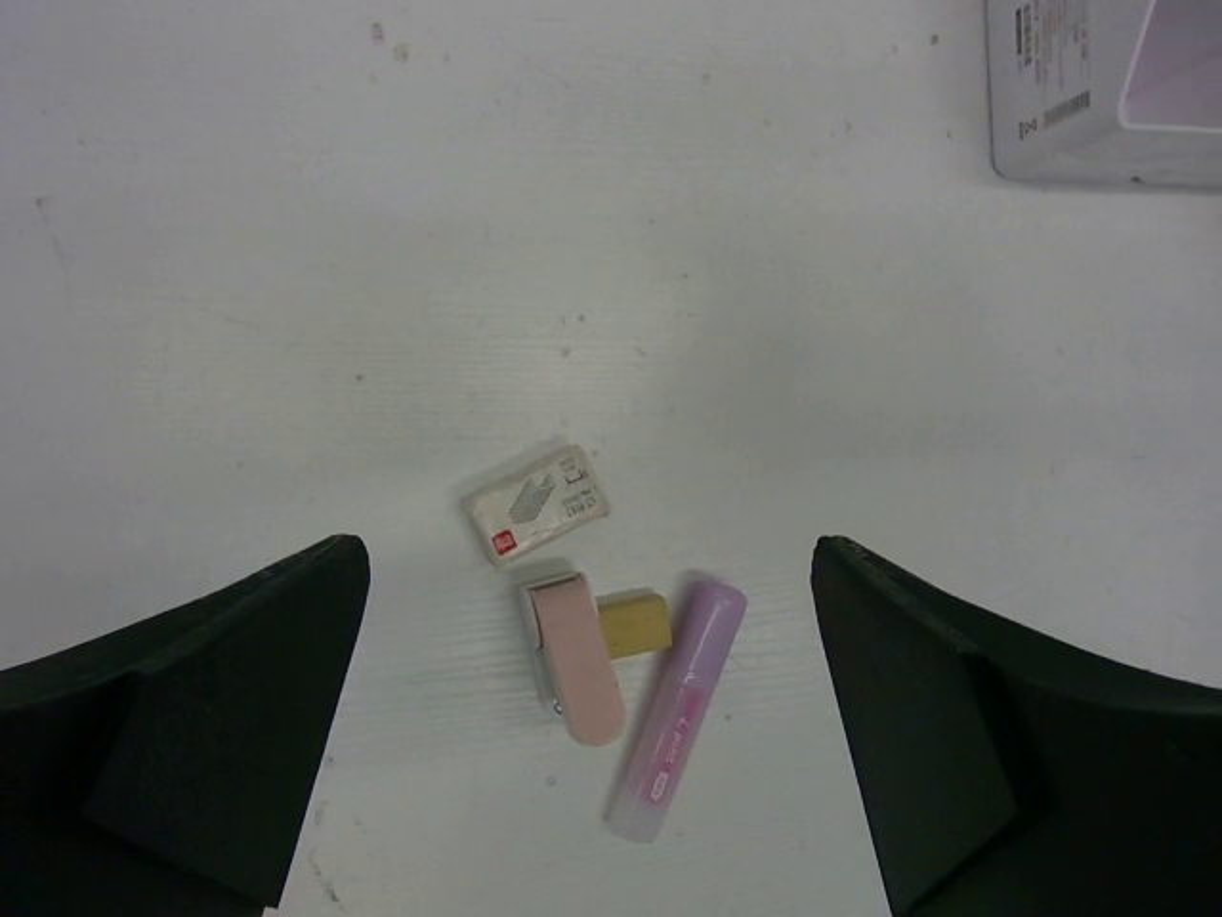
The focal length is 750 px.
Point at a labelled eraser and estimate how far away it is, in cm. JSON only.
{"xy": [548, 497], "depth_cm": 30.4}
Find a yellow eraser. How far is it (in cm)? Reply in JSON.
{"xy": [634, 621], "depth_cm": 31.9}
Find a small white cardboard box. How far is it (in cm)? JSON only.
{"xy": [1104, 86], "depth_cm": 31.5}
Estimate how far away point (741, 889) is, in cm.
35.0
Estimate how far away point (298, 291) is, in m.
0.289
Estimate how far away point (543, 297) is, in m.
0.316
